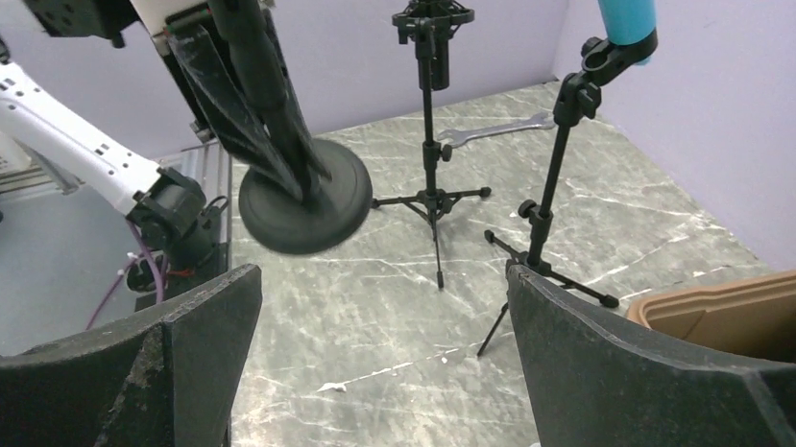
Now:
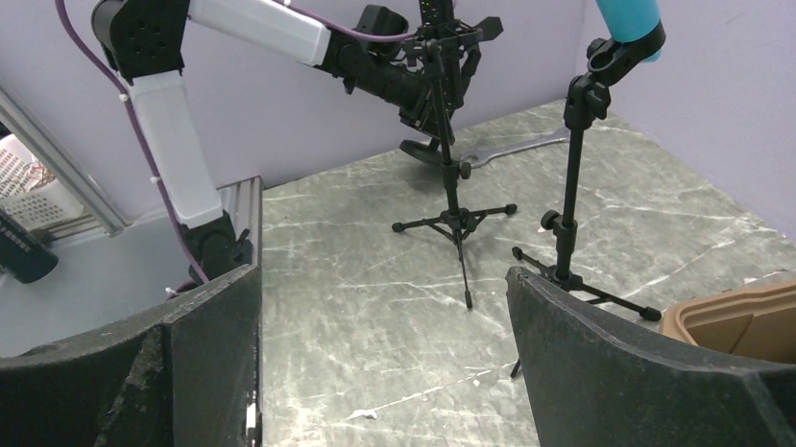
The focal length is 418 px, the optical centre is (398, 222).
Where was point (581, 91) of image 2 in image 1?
[573, 89]
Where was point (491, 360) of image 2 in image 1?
[459, 338]
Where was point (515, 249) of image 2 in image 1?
[487, 232]
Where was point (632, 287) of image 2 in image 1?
[594, 275]
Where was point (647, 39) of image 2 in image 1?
[641, 44]
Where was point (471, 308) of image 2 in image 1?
[442, 288]
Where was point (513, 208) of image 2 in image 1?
[487, 191]
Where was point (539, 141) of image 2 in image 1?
[515, 125]
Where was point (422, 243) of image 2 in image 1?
[397, 220]
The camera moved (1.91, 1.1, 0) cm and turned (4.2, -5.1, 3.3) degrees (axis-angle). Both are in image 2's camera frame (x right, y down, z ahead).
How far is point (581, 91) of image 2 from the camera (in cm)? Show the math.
Match in image 1: (573, 89)
Lens distortion: small
Corrected for the turn = (573, 89) rotated by (-4.2, 5.1, -3.3) degrees = (607, 106)
Disparity in x = 607 − 581 = 26 px
Pixels from centre = 607 − 398 = 209 px
Depth = (focal length × move right − pixels from centre × move ahead) ÷ disparity = (418 × 1.91 − 209 × 0) ÷ 26 = (798.38 − 0) ÷ 26 = 798.38 ÷ 26 = 30.7 cm
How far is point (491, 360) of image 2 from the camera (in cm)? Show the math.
Match in image 1: (459, 338)
Lens distortion: small
Corrected for the turn = (459, 338) rotated by (-4.2, 5.1, -3.3) degrees = (507, 369)
Disparity in x = 507 − 491 = 16 px
Pixels from centre = 507 − 398 = 109 px
Depth = (focal length × move right − pixels from centre × move ahead) ÷ disparity = (418 × 1.91 − 109 × 0) ÷ 16 = (798.38 − 0) ÷ 16 = 798.38 ÷ 16 = 49.9 cm
